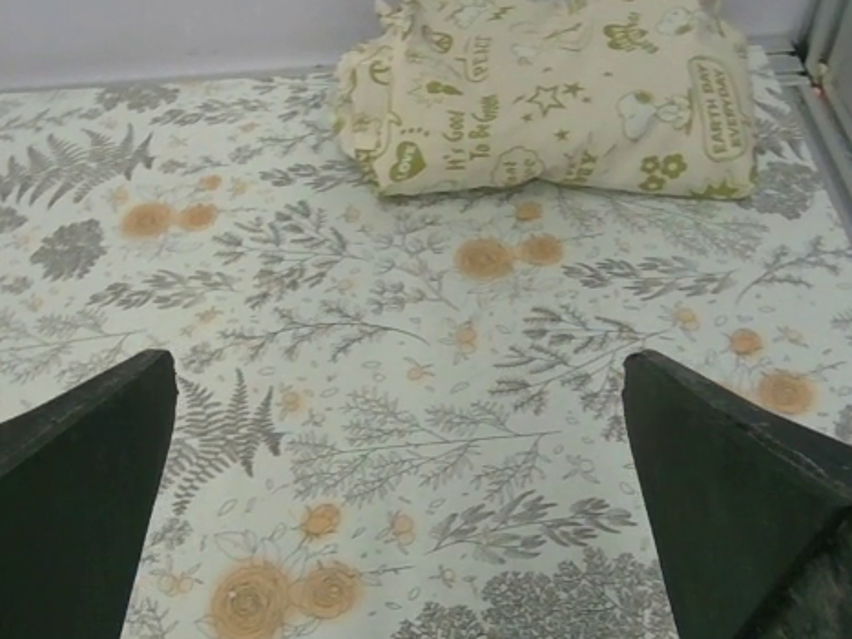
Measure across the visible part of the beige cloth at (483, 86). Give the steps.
Physical size ~ 29.1 cm
Opposite edges: (340, 86), (750, 86)
Apparent size = 750 - 340 = 410 px
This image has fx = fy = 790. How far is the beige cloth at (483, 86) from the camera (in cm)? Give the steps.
Depth = focal length * physical size / apparent size = 790 * 29.1 / 410 = 56.1 cm
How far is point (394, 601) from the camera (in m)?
0.403
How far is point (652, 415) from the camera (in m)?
0.133
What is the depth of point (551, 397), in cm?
47.1
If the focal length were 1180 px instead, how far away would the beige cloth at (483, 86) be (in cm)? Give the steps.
Depth = focal length * physical size / apparent size = 1180 * 29.1 / 410 = 83.8 cm
